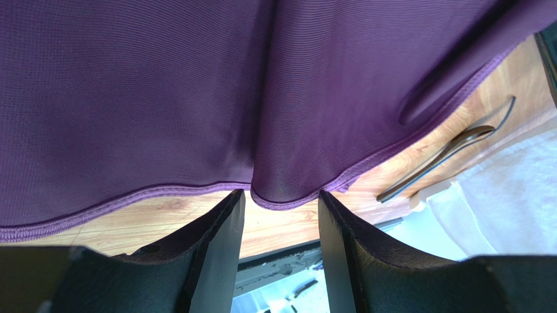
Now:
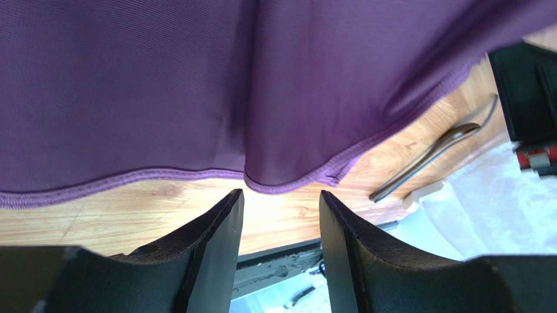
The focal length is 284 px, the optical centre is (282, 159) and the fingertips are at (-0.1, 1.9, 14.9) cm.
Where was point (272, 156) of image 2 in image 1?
[282, 171]
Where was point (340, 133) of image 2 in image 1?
[353, 145]
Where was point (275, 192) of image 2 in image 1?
[284, 208]
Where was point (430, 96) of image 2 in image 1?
[449, 103]
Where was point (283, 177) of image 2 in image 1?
[293, 194]
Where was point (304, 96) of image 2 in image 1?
[317, 110]
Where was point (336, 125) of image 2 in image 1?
[349, 137]
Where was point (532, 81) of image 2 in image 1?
out of view
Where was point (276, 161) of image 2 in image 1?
[285, 177]
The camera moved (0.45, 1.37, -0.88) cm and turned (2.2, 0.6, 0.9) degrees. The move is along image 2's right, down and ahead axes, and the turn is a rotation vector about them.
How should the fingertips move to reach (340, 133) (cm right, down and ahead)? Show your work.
In image 1: (353, 145)
Lens distortion: small
Without the rotation = (353, 145) rotated by (-2.2, -0.6, -0.9) degrees = (350, 155)
Parallax in y = 155 - 133 = 22 px
Pixels from centre = 155 - 159 = -4 px
Depth = (focal length * move down - pixels from centre * move ahead) / parallax = (284 * 1.37 - (-4) * (-0.88)) / 22 = (389.08 - 3.52) / 22 = 385.56 / 22 = 17.5 cm
Right of the camera = (x - centre x) * depth / focal length = (340 - 282) * 17.5 / 284 = 3.6 cm
Down from the camera = (y - centre y) * depth / focal length = (133 - 159) * 17.5 / 284 = -1.6 cm
Offset = (right, down, depth) - fingertips = (3.6, -1.6, 17.5) - (-0.1, 1.9, 14.9) = (3.7, -3.5, 2.6) cm
If I closed now, would that point be between the fingertips? no
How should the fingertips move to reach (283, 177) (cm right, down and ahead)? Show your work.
In image 1: (293, 194)
Lens distortion: small
Without the rotation = (293, 194) rotated by (-2.2, -0.6, -0.9) degrees = (291, 205)
Parallax in y = 205 - 177 = 28 px
Pixels from centre = 205 - 159 = 46 px
Depth = (focal length * move down - pixels from centre * move ahead) / parallax = (284 * 1.37 - 46 * (-0.88)) / 28 = (389.08 - (-40.48)) / 28 = 429.56 / 28 = 15.3 cm
Right of the camera = (x - centre x) * depth / focal length = (283 - 282) * 15.3 / 284 = 0.1 cm
Down from the camera = (y - centre y) * depth / focal length = (177 - 159) * 15.3 / 284 = 1.0 cm
Offset = (right, down, depth) - fingertips = (0.1, 1.0, 15.3) - (-0.1, 1.9, 14.9) = (0.2, -0.9, 0.4) cm
If I closed now, would that point be between the fingertips? maybe
